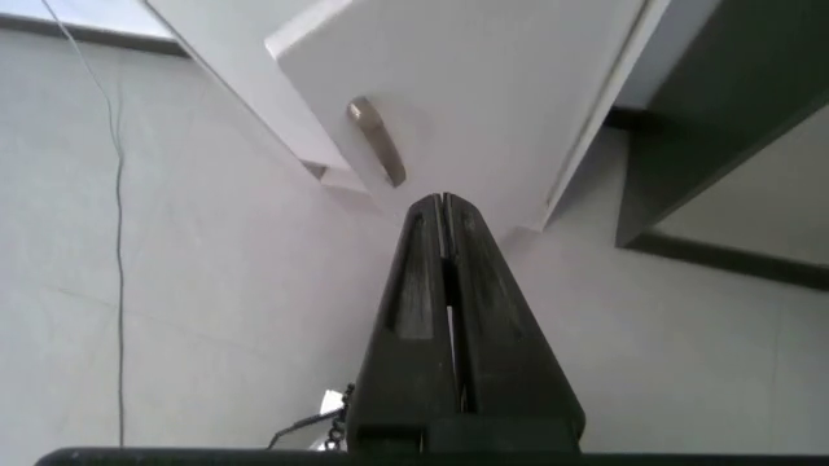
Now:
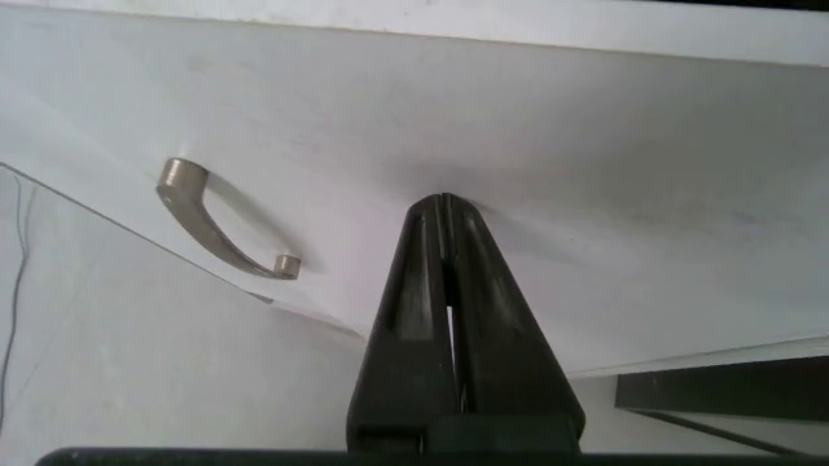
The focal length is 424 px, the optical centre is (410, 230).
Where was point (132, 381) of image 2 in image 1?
[214, 245]
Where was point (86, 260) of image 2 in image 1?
[169, 155]
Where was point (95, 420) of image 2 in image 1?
[189, 276]
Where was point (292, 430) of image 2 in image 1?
[342, 276]
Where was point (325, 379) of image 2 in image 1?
[368, 236]
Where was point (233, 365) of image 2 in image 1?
[293, 229]
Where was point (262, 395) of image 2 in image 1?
[317, 251]
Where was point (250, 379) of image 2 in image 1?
[307, 239]
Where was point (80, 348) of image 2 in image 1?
[172, 223]
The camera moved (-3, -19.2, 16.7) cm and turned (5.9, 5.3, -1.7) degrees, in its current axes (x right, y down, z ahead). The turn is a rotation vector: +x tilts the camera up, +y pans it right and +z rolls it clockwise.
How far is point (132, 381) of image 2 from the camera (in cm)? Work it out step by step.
In image 1: (214, 245)
Lens distortion: small
Corrected for the turn = (214, 245) rotated by (-5.9, -5.3, 1.7) degrees = (161, 284)
Shift in y = 284 - 381 = -97 px
Pixels from centre = 284 - 230 = 54 px
Depth = (focal length · move down - pixels from centre · move ahead) / shift = (424 · (-19.2) - 54 · 16.7) / (-97) = (-8140.8 - 901.8) / (-97) = -9042.6 / (-97) = 93.2 cm
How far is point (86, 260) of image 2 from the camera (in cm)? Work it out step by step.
In image 1: (169, 155)
Lens distortion: small
Corrected for the turn = (169, 155) rotated by (-5.9, -5.3, 1.7) degrees = (120, 188)
Shift in y = 188 - 260 = -72 px
Pixels from centre = 188 - 230 = -42 px
Depth = (focal length · move down - pixels from centre · move ahead) / shift = (424 · (-19.2) - (-42) · 16.7) / (-72) = (-8140.8 - (-701.4)) / (-72) = -7439.4 / (-72) = 103.3 cm
